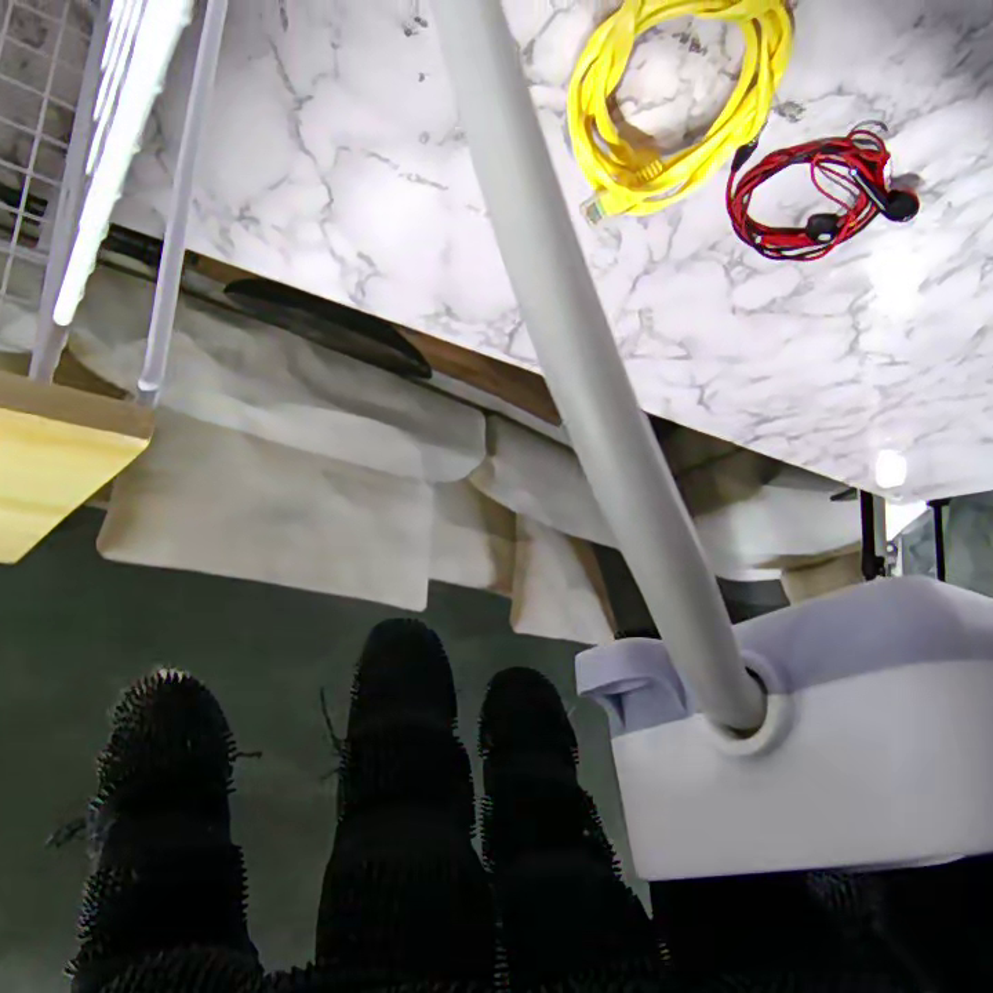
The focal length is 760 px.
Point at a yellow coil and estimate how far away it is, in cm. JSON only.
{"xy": [640, 177], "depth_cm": 30.9}
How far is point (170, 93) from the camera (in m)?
0.307
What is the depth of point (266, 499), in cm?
71.6
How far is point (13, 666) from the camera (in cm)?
55.2
